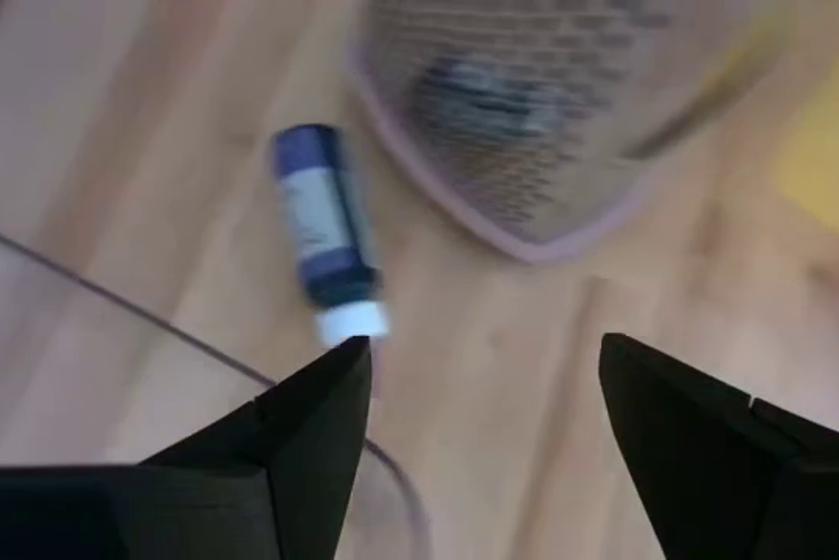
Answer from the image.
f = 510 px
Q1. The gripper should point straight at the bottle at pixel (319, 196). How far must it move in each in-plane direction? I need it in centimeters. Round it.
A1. left by 7 and up by 1

